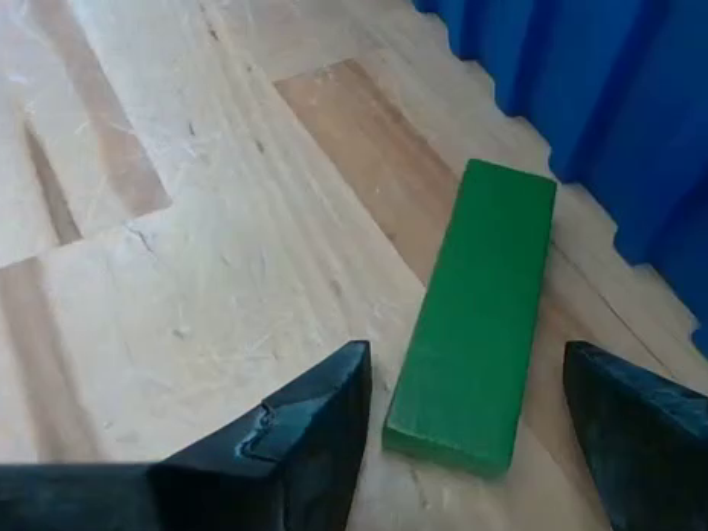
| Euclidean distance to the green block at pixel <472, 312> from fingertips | 11 millimetres. |
